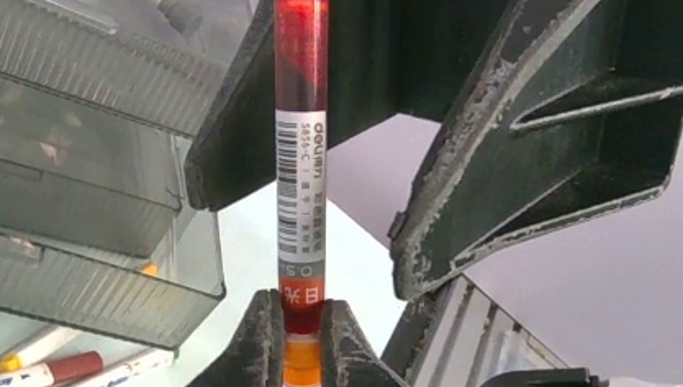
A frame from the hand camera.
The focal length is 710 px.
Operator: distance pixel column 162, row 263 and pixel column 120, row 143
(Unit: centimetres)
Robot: 9.5 cm
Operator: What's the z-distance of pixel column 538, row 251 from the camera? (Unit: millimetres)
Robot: 661 mm
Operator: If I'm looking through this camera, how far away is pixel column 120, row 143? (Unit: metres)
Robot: 0.385 m
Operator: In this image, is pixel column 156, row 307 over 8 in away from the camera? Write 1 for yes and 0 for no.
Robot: 1
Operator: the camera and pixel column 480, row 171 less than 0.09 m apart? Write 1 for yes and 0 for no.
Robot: 0
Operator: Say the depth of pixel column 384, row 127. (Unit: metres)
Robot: 0.667 m
